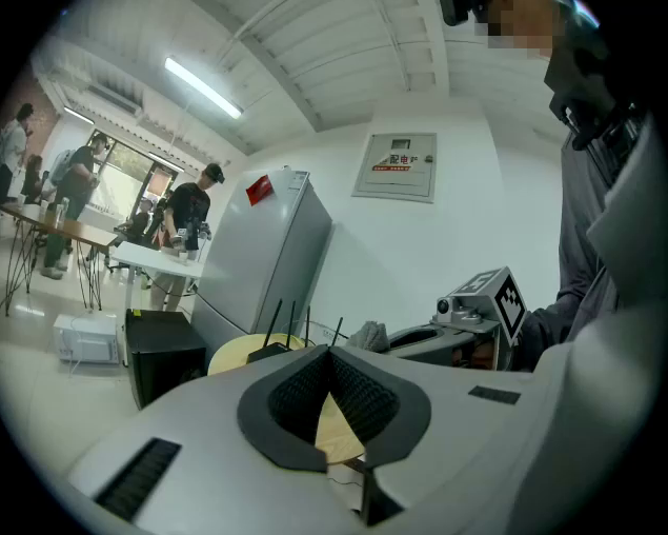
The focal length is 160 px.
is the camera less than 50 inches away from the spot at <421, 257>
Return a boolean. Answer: true
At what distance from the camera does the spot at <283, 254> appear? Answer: 30.2 inches or so.
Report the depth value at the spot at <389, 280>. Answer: Around 30.2 inches.
